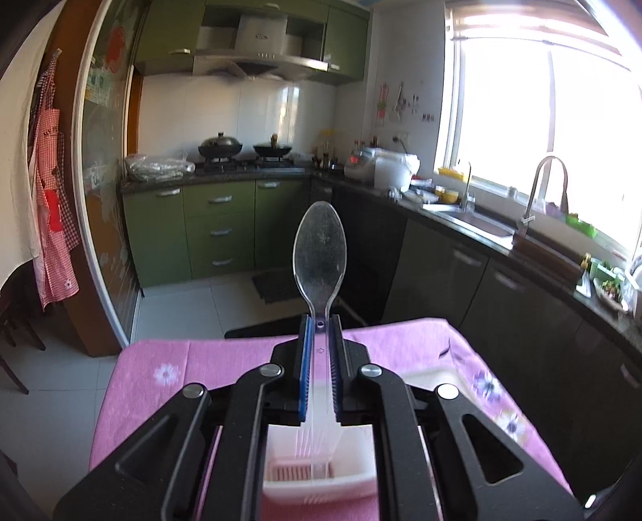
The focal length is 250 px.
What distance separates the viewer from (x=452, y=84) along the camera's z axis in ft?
3.753

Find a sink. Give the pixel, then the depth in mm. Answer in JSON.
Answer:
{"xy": [474, 218], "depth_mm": 1062}

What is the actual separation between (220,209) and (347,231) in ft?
2.668

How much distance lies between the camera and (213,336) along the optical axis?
49.95 inches

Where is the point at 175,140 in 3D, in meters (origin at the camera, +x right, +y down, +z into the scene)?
(-1.108, -0.951, 1.502)

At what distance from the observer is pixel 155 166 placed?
1.189m

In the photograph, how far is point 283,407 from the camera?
2.64 inches

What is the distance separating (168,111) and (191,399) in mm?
2104

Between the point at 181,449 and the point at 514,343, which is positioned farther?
the point at 514,343

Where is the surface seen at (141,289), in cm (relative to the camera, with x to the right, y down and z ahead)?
(-127.3, 19.5, 144.2)

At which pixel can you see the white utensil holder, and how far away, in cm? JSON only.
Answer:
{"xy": [353, 457], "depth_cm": 21.0}

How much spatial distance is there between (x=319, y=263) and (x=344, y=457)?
0.748ft

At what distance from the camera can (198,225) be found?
1.443 metres

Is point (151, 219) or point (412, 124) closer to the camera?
point (151, 219)

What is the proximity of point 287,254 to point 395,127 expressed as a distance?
4.185 feet

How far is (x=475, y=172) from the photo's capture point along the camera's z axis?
125.1cm

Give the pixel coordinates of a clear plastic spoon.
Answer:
(319, 256)

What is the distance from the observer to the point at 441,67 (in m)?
1.084

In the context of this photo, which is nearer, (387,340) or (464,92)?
(387,340)

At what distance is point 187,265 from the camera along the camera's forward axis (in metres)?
1.529
